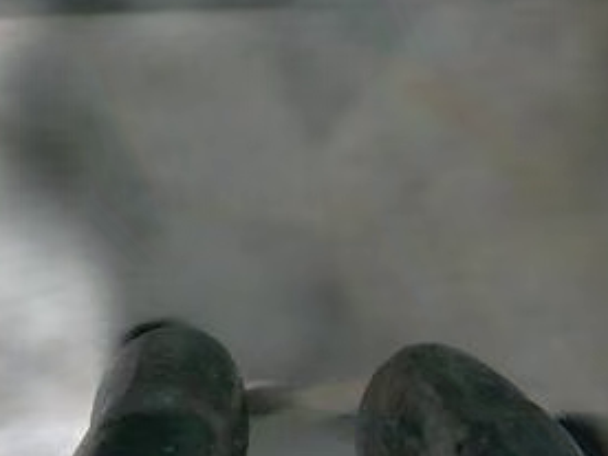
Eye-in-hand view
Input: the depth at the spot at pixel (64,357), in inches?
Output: 23.4 inches, roughly.
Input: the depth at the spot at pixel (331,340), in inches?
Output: Estimated at 24.1 inches.
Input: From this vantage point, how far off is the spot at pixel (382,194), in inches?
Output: 25.0 inches from the camera.
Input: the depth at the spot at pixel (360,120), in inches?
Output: About 25.2 inches.
